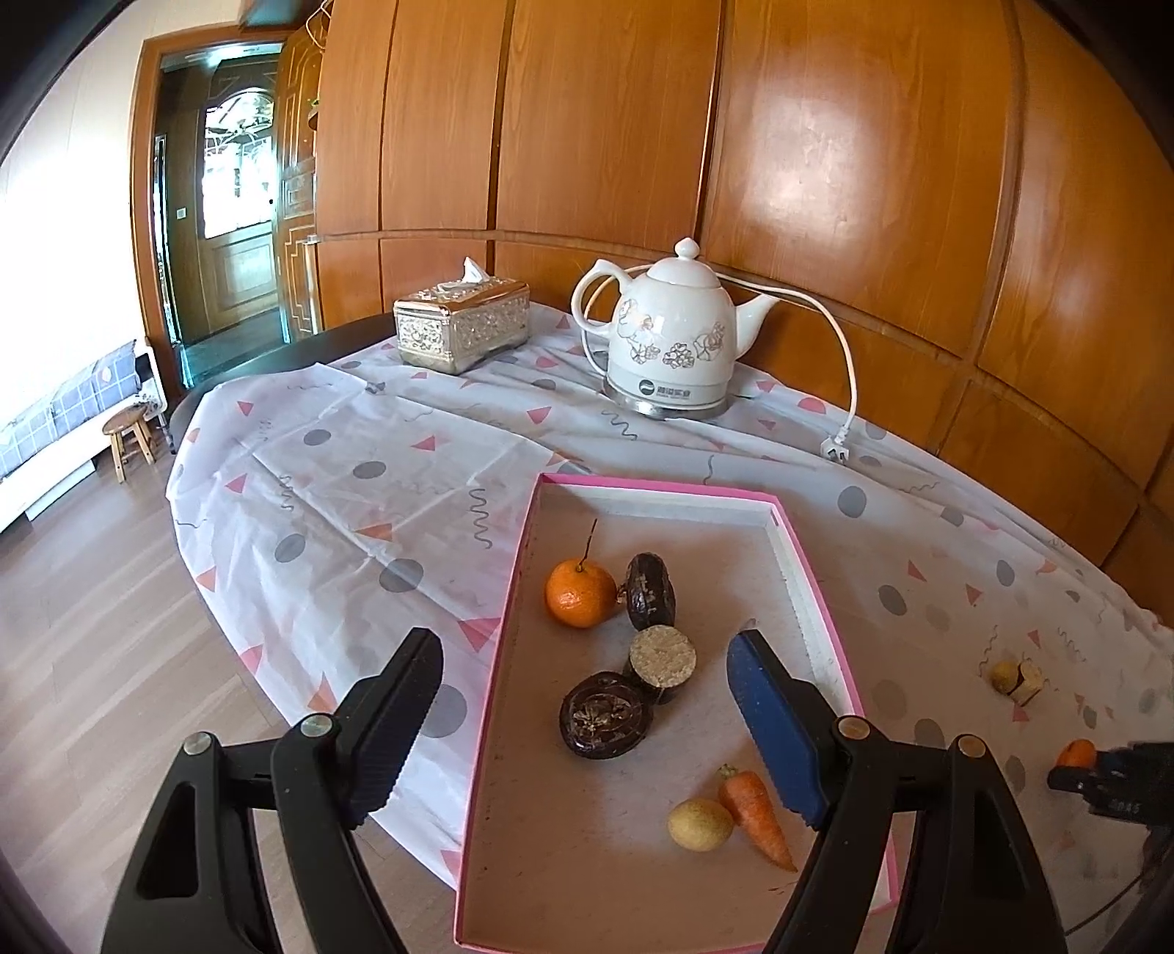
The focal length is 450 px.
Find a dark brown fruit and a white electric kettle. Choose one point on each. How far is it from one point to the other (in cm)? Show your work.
Dark brown fruit: at (650, 594), depth ≈ 23.3 cm
White electric kettle: at (679, 336), depth ≈ 43.7 cm
Difference across the image ≈ 23.4 cm
Depth difference = 43.7 - 23.3 = 20.4 cm
Total distance = √(difference across the image² + depth difference²) = √(23.4² + 20.4²) = 31.0 cm
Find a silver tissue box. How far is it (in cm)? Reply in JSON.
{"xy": [454, 323], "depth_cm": 51.4}
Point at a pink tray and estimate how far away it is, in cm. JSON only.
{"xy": [572, 862], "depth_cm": 15.4}
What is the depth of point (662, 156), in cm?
47.0
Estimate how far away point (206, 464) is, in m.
0.354
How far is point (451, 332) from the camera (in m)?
0.519
